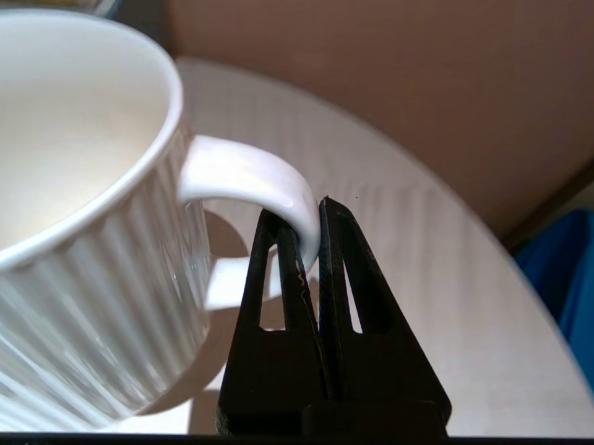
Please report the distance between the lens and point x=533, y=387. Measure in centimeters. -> Roughly 20.7 cm.
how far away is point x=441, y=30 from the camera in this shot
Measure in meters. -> Its depth is about 0.349 m.
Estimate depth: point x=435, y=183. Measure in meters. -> Looks like 0.285 m.
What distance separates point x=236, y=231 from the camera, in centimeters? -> The camera is 24.3 cm from point x=236, y=231.
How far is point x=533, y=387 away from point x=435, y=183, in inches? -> Just about 5.4 in.
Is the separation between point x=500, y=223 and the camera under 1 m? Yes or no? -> Yes
